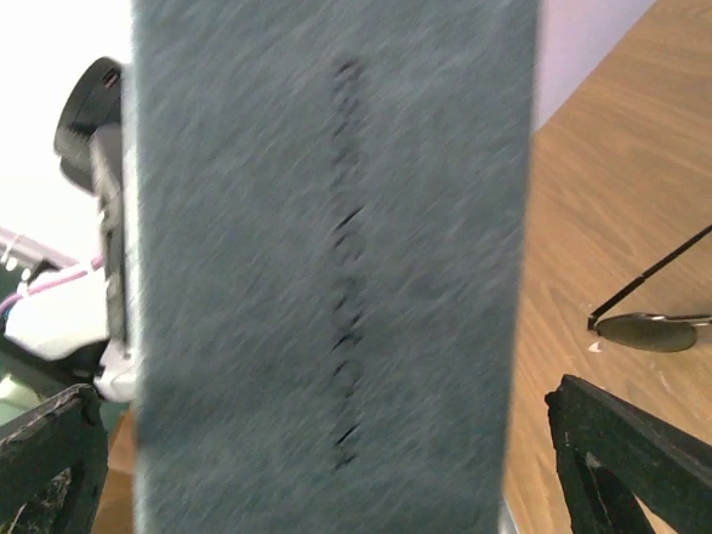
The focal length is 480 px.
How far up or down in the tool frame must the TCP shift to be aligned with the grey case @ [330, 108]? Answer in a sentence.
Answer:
The up/down move of the end effector in its own frame that lines it up with the grey case @ [330, 108] is 5.7 cm up.
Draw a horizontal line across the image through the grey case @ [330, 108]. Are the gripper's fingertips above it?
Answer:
No.
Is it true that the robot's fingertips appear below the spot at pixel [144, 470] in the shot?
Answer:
No.
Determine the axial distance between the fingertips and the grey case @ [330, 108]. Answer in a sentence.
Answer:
The remaining forward travel before the fingers are even with the grey case @ [330, 108] is 1.2 cm.
